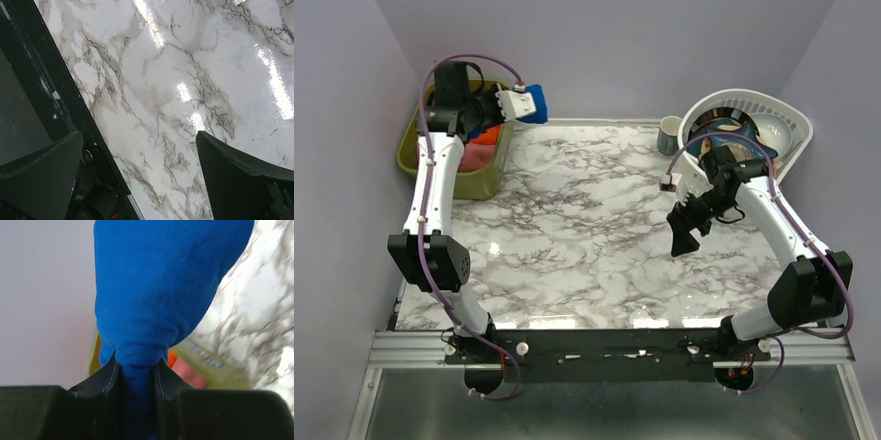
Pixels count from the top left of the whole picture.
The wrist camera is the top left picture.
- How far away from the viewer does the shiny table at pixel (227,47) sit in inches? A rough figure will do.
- The camera is separated from the shiny table at pixel (227,47) by 10 inches.
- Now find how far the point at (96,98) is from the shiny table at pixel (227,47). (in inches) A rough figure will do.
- The estimated distance from the point at (96,98) to the shiny table at pixel (227,47) is 9 inches.
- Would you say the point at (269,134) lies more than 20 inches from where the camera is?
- no
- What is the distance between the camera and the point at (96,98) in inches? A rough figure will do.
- The distance from the camera to the point at (96,98) is 13 inches.
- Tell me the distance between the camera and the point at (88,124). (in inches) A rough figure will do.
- The distance between the lens and the point at (88,124) is 14 inches.
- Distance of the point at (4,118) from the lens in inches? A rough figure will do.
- The depth of the point at (4,118) is 18 inches.
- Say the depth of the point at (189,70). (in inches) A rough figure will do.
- The distance from the camera to the point at (189,70) is 11 inches.
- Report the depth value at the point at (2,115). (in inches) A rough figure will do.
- From the lens, the point at (2,115) is about 18 inches away.
